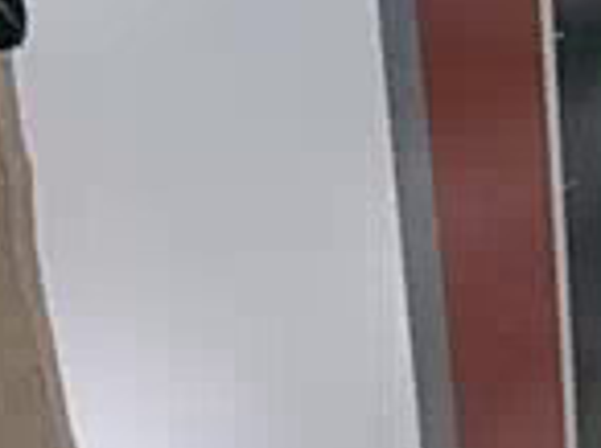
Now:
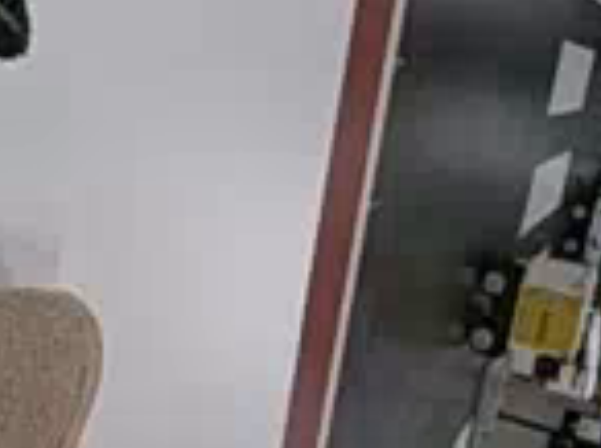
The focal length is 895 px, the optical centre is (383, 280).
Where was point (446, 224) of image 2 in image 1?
out of view
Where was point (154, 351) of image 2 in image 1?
[197, 153]
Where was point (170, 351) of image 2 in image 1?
[219, 157]
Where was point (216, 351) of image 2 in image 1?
[280, 168]
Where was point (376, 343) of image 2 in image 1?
out of view
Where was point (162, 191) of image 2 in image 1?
out of view
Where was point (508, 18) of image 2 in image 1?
out of view
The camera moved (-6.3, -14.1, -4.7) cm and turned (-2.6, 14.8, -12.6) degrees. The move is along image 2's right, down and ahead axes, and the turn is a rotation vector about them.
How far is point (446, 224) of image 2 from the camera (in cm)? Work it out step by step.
In image 1: out of view, so can't triangulate
Depth ≈ 464.9 cm
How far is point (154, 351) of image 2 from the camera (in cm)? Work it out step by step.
In image 1: (197, 153)
Lens distortion: small
Corrected for the turn = (197, 153) rotated by (2.6, -14.8, 12.6) degrees = (-23, 30)
Shift in y = 30 - 351 = -321 px
Pixels from centre = 30 - 280 = -250 px
Depth = (focal length * move down - pixels from centre * move ahead) / shift = (895 * (-14.1) - (-250) * (-4.7)) / (-321) = (-12619.5 - 1175) / (-321) = -13794.5 / (-321) = 43.0 cm
